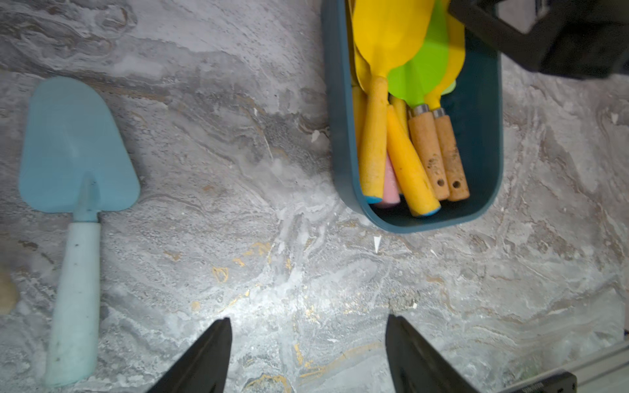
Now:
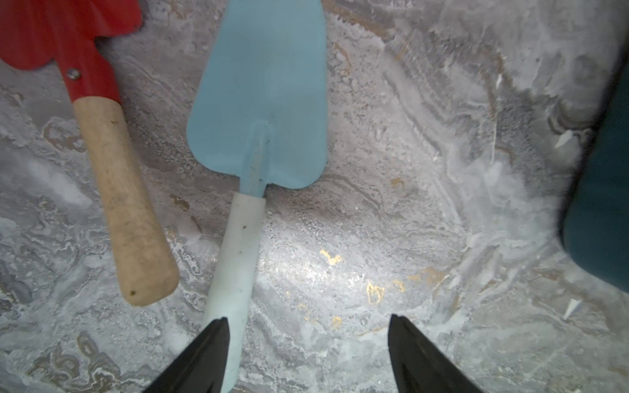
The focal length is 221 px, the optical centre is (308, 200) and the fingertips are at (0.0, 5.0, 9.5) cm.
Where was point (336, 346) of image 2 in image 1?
[203, 327]
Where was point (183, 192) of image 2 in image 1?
[30, 236]
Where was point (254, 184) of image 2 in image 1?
[82, 213]
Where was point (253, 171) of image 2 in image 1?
[80, 205]
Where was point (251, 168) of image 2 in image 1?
[81, 204]
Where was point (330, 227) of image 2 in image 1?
[165, 232]
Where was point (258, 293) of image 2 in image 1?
[118, 301]
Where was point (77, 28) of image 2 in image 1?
out of view
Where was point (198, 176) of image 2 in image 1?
[41, 221]
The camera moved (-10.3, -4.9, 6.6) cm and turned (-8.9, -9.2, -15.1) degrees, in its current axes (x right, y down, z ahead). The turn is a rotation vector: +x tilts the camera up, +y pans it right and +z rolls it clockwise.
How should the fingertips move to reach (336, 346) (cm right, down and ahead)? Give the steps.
Same point in image 1: (203, 327)
Lens distortion: small
Corrected for the turn = (203, 327) rotated by (8.9, 9.2, 15.1) degrees = (227, 256)
Parallax in x = 227 - 336 = -109 px
Pixels from centre = 227 - 308 = -81 px
Depth = (focal length × move right - pixels from centre × move ahead) / parallax = (221 × (-10.3) - (-81) × 6.6) / (-109) = (-2276.3 - (-534.6)) / (-109) = -1741.7 / (-109) = 16.0 cm
Right of the camera ≈ 2.0 cm
Down from the camera ≈ 9.9 cm
From the fingertips = (right, down, depth) - fingertips = (2.0, 9.9, 16.0) - (0.0, 5.0, 9.5) = (2.0, 4.9, 6.5) cm
Would closing now pinch that exact spot? no
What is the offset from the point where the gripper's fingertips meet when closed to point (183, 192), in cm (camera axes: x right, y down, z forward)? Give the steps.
Same point in image 1: (30, 236)
Lens distortion: small
Corrected for the turn = (30, 236) rotated by (8.9, 9.2, 15.1) degrees = (109, 141)
Parallax in x = 109 - 183 = -74 px
Pixels from centre = 109 - 308 = -199 px
Depth = (focal length × move right - pixels from centre × move ahead) / parallax = (221 × (-10.3) - (-199) × 6.6) / (-74) = (-2276.3 - (-1313.4)) / (-74) = -962.9 / (-74) = 13.0 cm
Right of the camera = (x - centre x) × depth / focal length = (183 - 308) × 13.0 / 221 = -7.4 cm
Down from the camera = (y - centre y) × depth / focal length = (192 - 200) × 13.0 / 221 = -0.5 cm
From the fingertips = (right, down, depth) - fingertips = (-7.4, -0.5, 13.0) - (0.0, 5.0, 9.5) = (-7.4, -5.5, 3.5) cm
Would closing now pinch that exact spot? no
